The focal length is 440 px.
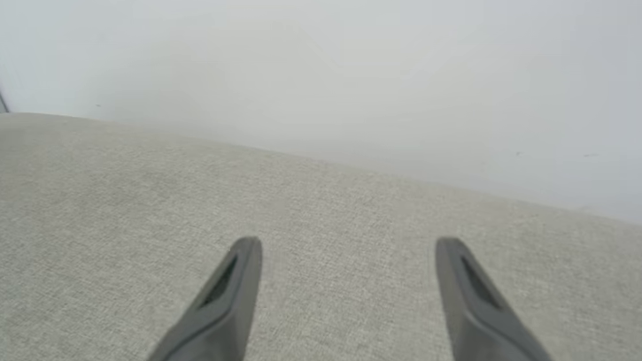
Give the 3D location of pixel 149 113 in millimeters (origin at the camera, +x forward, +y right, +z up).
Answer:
(735, -281, 109)

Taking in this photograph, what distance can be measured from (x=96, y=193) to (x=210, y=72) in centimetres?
32.7

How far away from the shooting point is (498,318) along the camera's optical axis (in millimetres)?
76

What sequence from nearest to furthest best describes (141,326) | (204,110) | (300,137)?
(141,326) < (300,137) < (204,110)

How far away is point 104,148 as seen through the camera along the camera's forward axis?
0.453m

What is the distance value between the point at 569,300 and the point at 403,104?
342 mm

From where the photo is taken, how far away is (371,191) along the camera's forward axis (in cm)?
35.8

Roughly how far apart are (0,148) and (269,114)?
1.033ft

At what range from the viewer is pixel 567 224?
316mm

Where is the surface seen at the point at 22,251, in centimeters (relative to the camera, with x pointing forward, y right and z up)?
(29.1, -20.0, -4.8)

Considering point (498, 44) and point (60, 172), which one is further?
point (498, 44)

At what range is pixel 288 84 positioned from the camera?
0.592m

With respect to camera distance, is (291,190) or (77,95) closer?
(291,190)

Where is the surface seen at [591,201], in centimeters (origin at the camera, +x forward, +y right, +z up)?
(48.7, 31.4, -2.3)

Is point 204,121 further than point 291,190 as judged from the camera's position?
Yes

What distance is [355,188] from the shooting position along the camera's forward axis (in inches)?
14.35

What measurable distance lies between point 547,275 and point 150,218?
10.81 inches

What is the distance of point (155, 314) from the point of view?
23.7 centimetres

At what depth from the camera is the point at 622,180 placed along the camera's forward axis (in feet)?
1.515

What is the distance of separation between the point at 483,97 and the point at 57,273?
17.27 inches

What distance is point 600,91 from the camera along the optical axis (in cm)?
43.7

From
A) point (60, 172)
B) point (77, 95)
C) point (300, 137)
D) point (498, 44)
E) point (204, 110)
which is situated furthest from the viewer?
point (77, 95)

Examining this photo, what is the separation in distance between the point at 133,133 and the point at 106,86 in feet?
0.985
